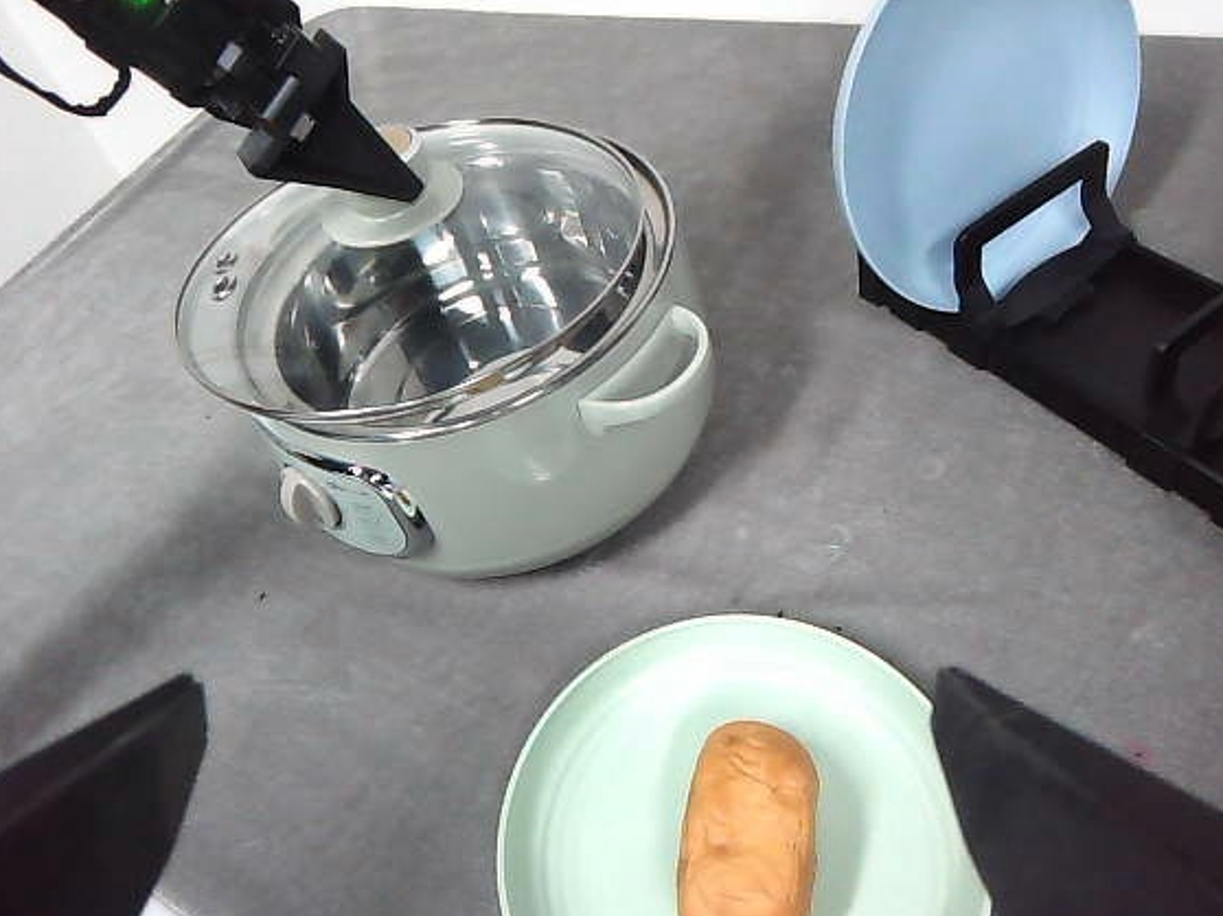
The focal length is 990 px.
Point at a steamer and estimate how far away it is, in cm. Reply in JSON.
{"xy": [507, 456], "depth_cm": 45.5}
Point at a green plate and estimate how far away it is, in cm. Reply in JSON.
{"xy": [573, 818], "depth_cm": 44.5}
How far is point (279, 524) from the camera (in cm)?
62.0
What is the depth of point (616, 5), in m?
0.921
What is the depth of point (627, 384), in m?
0.458
